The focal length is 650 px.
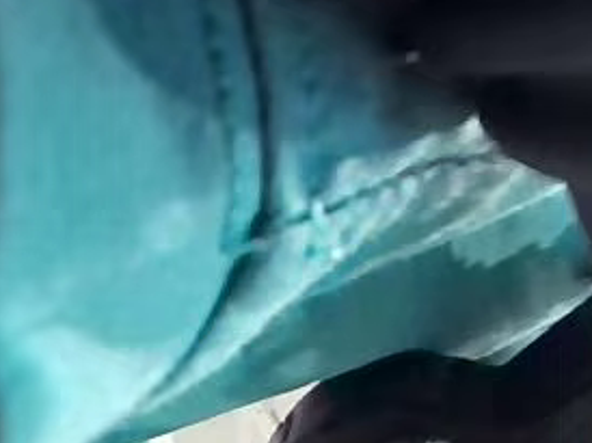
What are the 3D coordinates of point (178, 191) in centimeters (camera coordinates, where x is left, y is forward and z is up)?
(1.1, 5.9, 0.3)

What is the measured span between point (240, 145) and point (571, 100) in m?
0.034

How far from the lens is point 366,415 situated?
11.7 centimetres

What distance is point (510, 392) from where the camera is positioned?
0.392 feet

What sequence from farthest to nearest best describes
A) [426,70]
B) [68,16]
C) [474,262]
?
1. [474,262]
2. [426,70]
3. [68,16]

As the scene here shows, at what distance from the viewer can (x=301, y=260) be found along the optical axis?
2.63 inches

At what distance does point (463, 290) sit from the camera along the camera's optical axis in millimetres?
117

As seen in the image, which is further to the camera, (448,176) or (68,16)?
(448,176)

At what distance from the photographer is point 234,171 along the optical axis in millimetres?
60

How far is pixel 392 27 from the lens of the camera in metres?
0.068

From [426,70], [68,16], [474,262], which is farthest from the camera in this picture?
[474,262]

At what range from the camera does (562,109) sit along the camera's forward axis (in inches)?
2.60

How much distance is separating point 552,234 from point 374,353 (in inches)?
1.52

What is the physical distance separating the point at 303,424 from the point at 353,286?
37mm

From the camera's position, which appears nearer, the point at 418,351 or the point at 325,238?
the point at 325,238

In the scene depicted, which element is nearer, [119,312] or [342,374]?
[119,312]

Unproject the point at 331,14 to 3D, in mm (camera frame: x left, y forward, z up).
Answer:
(-3, 64, 21)

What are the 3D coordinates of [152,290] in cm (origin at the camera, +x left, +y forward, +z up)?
(1.4, 6.3, -0.7)

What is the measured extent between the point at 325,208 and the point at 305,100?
1.1cm

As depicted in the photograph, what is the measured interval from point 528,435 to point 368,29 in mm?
80

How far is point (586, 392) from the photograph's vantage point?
11.6cm

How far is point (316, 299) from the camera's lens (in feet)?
0.334
